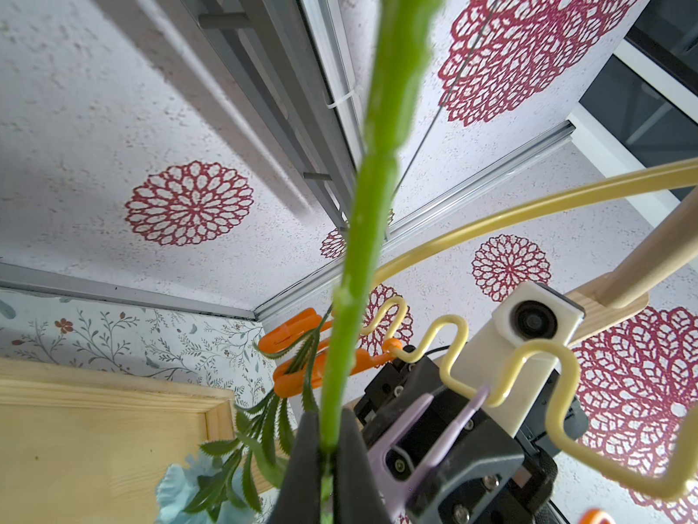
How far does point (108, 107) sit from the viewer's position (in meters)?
0.249

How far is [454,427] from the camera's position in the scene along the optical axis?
0.133m

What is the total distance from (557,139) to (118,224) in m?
0.949

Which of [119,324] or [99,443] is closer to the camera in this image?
[99,443]

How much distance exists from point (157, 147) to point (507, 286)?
2.486 feet

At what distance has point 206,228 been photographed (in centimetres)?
44.9

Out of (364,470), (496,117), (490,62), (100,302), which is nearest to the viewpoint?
(364,470)

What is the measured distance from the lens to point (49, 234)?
315 mm

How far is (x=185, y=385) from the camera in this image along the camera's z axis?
1.258 ft

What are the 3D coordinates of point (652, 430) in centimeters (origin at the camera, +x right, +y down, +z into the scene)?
(59.3, 30.9, 60.8)

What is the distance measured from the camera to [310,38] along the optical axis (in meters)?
0.257

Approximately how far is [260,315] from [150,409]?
1.500 feet

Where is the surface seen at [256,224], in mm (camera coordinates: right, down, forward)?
(-164, -61, 505)

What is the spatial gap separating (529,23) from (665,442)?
2.468ft

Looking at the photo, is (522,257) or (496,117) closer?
(496,117)

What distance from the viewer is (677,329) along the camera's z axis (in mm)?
637

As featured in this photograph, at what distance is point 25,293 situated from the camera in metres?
0.303
